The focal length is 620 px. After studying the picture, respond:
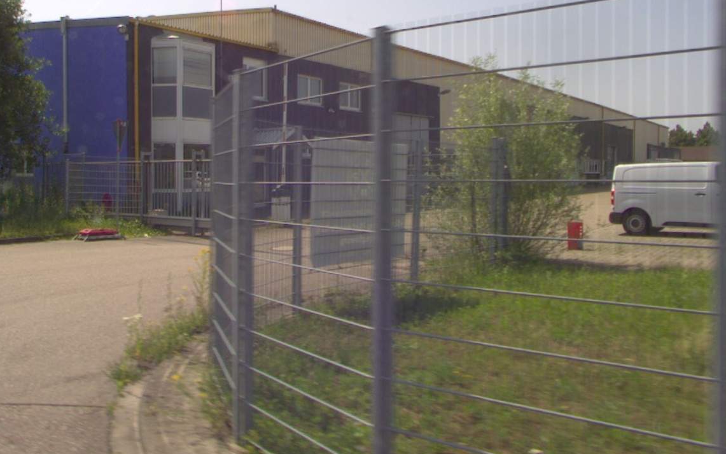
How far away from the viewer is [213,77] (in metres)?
22.0

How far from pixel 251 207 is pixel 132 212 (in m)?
16.3

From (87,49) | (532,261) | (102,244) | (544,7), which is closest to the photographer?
(544,7)

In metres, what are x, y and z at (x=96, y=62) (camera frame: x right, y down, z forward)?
(-9.44, -5.57, 20.87)

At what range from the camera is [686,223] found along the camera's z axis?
17.0m

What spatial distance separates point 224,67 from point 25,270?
49.8ft

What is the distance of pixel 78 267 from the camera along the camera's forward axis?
412 inches

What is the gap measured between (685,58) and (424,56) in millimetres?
36191

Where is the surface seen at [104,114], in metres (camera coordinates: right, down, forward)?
(-9.04, -3.74, 20.78)

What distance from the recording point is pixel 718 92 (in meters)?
1.97

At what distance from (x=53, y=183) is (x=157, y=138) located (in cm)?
392

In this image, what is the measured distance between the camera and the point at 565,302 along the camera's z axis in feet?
27.4

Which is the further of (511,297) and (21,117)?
(21,117)

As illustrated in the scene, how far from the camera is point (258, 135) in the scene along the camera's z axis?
11.1ft

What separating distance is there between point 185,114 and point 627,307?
16.6m

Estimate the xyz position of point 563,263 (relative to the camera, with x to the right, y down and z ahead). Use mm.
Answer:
(3412, 575, 11331)

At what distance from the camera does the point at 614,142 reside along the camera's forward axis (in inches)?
2948

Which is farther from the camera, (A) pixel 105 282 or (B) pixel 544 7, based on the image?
(A) pixel 105 282

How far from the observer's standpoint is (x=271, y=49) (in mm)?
25517

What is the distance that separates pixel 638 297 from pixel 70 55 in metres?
20.5

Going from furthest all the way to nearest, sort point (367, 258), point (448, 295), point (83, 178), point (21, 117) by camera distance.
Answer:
point (83, 178) > point (21, 117) > point (448, 295) > point (367, 258)

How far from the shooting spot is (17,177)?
20.3 m
